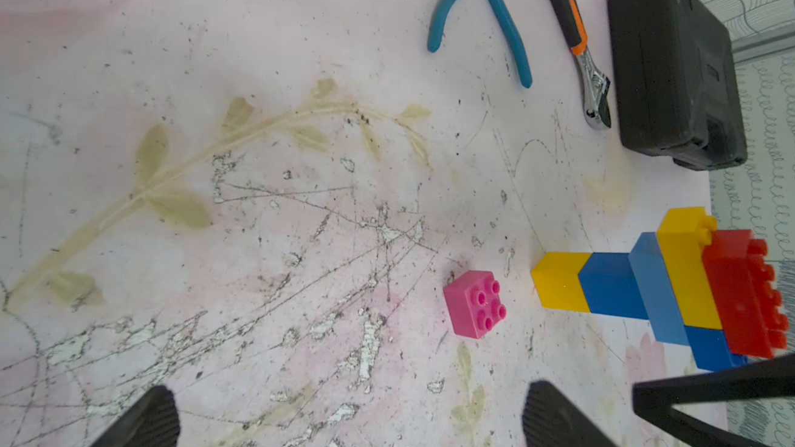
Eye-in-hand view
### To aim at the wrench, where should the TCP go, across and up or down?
About 8.8 inches to the right and 1.2 inches up.

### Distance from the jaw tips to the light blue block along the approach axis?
The light blue block: 5.7 inches.

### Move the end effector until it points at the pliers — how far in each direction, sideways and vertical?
Shift 5.3 inches to the right and 1.4 inches up.

